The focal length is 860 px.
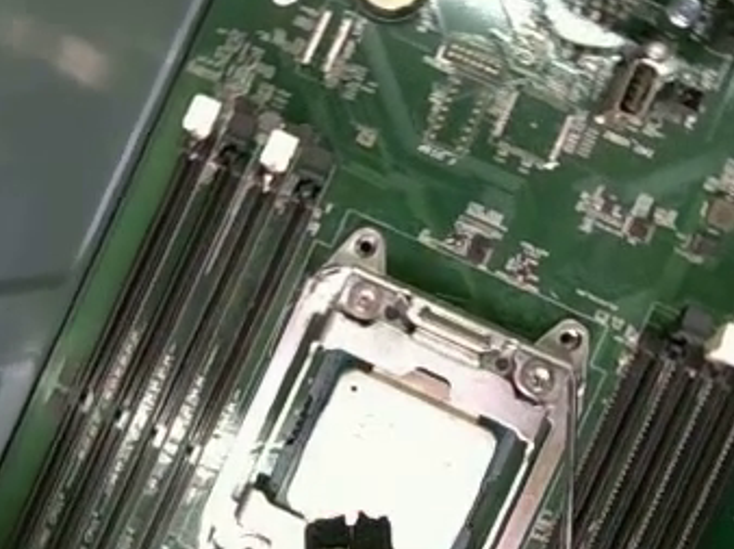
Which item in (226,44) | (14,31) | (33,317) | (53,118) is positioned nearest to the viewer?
(14,31)

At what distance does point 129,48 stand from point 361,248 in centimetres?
7.9

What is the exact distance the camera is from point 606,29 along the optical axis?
22.3cm

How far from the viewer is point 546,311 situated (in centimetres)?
22.5

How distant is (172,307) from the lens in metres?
0.22

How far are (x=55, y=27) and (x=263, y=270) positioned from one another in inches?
3.77

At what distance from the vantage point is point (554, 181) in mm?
224

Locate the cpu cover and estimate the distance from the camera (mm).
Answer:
(454,337), 217 mm

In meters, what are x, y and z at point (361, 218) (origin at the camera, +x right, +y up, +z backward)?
(-0.002, 0.015, -0.221)

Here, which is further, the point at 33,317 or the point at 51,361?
the point at 51,361

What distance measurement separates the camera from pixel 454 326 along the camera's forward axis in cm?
21.7

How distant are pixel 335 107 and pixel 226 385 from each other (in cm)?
7.6

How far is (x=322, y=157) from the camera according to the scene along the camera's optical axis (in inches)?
7.96

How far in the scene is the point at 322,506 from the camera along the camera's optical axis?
21.5 cm

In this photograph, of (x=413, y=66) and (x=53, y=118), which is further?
(x=413, y=66)

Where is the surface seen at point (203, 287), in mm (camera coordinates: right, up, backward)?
(-42, -3, -217)

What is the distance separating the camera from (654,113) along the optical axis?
224 millimetres

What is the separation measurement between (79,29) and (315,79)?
84 mm
